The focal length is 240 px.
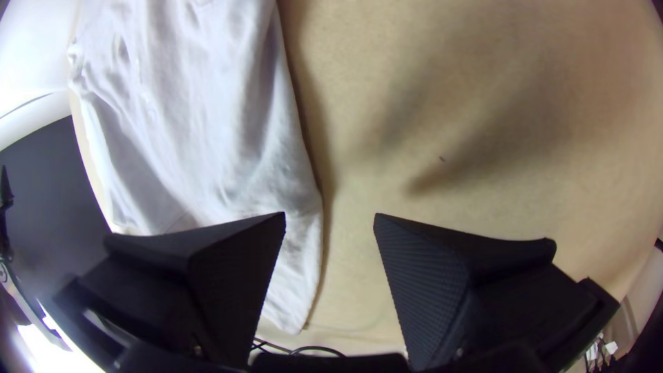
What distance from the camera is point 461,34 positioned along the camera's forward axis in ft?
0.269

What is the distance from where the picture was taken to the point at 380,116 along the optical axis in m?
0.110

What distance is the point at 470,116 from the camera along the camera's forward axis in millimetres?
94

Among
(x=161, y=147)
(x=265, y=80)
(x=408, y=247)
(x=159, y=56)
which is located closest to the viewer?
(x=408, y=247)

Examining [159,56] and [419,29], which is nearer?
[419,29]

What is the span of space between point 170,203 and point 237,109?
0.530 feet

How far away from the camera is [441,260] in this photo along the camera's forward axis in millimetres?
49

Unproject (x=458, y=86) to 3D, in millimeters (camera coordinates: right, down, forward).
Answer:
(57, -32, 91)

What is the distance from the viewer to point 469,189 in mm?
106

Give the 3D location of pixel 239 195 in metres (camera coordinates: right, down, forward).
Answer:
(-0.065, 0.028, 0.162)

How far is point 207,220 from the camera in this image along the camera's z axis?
0.193 m

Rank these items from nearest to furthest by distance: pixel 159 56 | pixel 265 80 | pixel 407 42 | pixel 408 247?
1. pixel 408 247
2. pixel 407 42
3. pixel 265 80
4. pixel 159 56

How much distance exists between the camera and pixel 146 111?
0.175m

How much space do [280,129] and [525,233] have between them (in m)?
0.158

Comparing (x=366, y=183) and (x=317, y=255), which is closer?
(x=366, y=183)

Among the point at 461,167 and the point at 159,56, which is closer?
the point at 461,167

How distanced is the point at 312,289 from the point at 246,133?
0.133 metres

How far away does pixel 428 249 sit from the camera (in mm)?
56

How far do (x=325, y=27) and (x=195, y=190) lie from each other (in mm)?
169

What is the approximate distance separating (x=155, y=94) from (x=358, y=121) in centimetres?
18.1

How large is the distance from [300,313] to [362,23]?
0.249 meters

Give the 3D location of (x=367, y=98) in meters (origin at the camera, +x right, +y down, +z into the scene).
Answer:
(0.017, -0.028, 0.109)

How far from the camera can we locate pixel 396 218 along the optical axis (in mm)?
91
